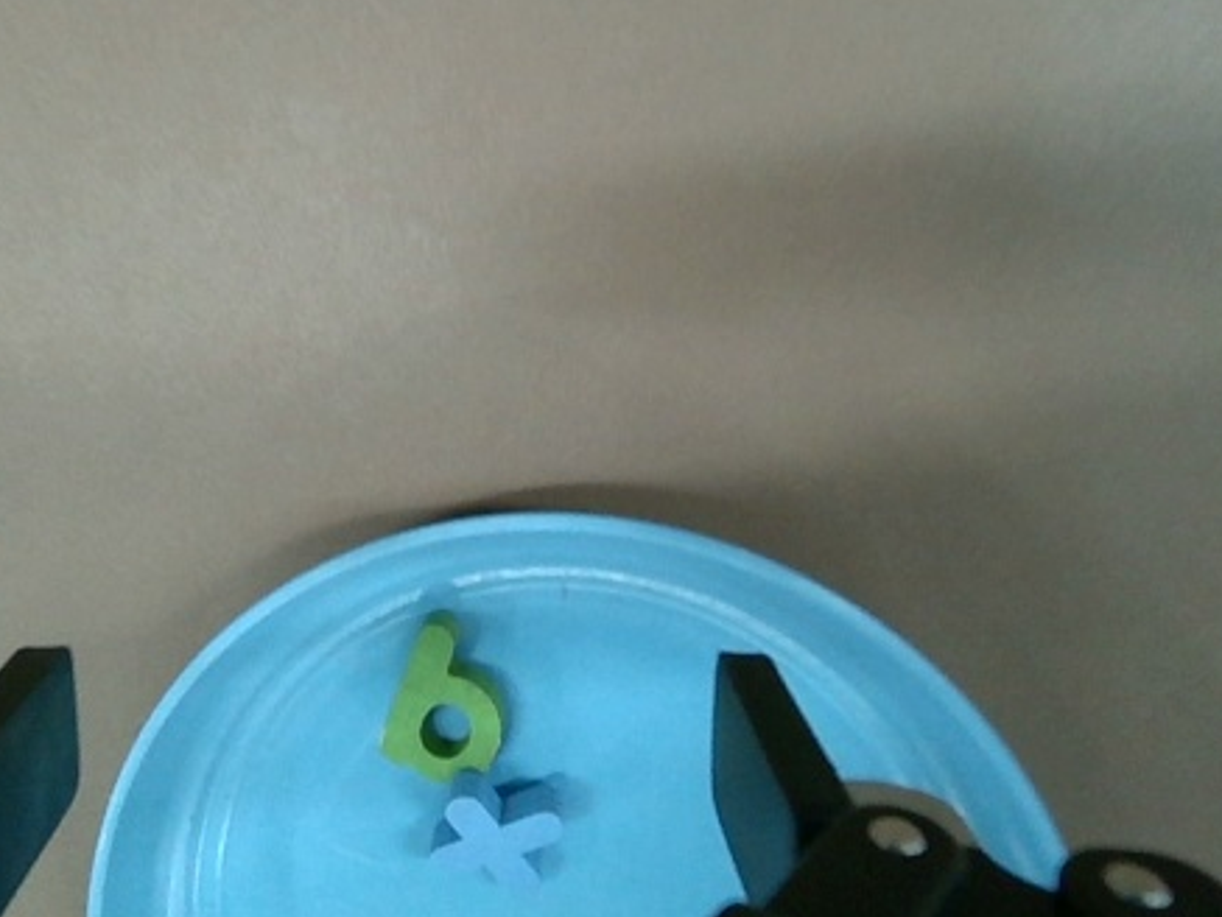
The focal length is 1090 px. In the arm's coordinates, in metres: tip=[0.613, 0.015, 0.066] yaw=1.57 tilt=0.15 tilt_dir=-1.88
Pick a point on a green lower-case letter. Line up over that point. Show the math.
Green lower-case letter: pixel (443, 697)
Where the gripper would land: (456, 587)
Error right in the image ≈ -0.003 m
Error up in the image ≈ -0.023 m
Image right, in the arm's axes = (cos(yaw), sin(yaw)) = (cos(1.57), sin(1.57)) = (0.001, 1.000)
Image up, in the arm's axes = (-sin(yaw), cos(yaw)) = (-1.000, 0.001)
Move = error right × image right + error up × image up = -0.003 × (0.001, 1.000) + (-0.023) × (-1.000, 0.001) = (0.023, -0.003) m
New position = tip + move = (0.613, 0.015) + (0.023, -0.003) = (0.636, 0.012) m
Length of the move = √(0.023² + (-0.003)²) = 0.023 m
Lined up before moving (within 0.02 m)? 0.023 ≥ 0.02, so no
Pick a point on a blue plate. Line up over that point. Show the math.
Blue plate: pixel (230, 820)
Where the gripper would land: (456, 587)
Error right in the image ≈ -0.052 m
Error up in the image ≈ -0.054 m
Image right, in the arm's axes = (cos(yaw), sin(yaw)) = (cos(1.57), sin(1.57)) = (0.001, 1.000)
Image up, in the arm's axes = (-sin(yaw), cos(yaw)) = (-1.000, 0.001)
Move = error right × image right + error up × image up = -0.052 × (0.001, 1.000) + (-0.054) × (-1.000, 0.001) = (0.054, -0.052) m
New position = tip + move = (0.613, 0.015) + (0.054, -0.052) = (0.667, -0.037) m
Length of the move = √(0.054² + (-0.052)²) = 0.075 m
Lined up before moving (within 0.02 m)? 0.075 ≥ 0.02, so no
